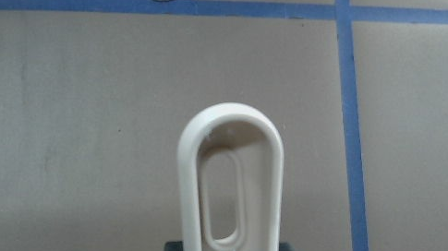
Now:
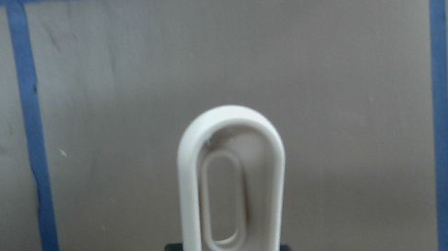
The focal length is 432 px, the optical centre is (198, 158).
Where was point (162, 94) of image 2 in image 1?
[70, 106]
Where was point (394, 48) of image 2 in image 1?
[307, 83]
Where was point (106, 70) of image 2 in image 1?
[15, 78]
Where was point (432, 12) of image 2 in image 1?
[341, 54]
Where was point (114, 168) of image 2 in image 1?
[7, 179]
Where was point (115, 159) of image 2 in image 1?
[10, 169]
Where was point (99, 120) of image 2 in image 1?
out of view
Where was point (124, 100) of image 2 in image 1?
[29, 108]
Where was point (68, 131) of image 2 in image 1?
out of view
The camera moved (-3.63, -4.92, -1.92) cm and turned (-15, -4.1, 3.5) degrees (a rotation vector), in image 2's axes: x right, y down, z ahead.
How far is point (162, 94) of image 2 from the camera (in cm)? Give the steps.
Same point in image 1: (70, 106)
Lens distortion: small
Corrected for the turn = (70, 106) rotated by (15, 4.1, -3.5) degrees = (89, -5)
Shift in y = -5 - 94 = -99 px
Pixels from centre = -5 - 158 = -163 px
Depth = (focal length · move down - pixels from centre · move ahead) / shift = (432 · (-4.92) - (-163) · (-1.92)) / (-99) = (-2125.44 - 312.96) / (-99) = -2438.4 / (-99) = 24.6 cm
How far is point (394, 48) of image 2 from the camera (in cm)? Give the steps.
Same point in image 1: (307, 83)
Lens distortion: small
Corrected for the turn = (307, 83) rotated by (15, 4.1, -3.5) degrees = (343, -54)
Shift in y = -54 - 48 = -102 px
Pixels from centre = -54 - 158 = -212 px
Depth = (focal length · move down - pixels from centre · move ahead) / shift = (432 · (-4.92) - (-212) · (-1.92)) / (-102) = (-2125.44 - 407.04) / (-102) = -2532.48 / (-102) = 24.8 cm
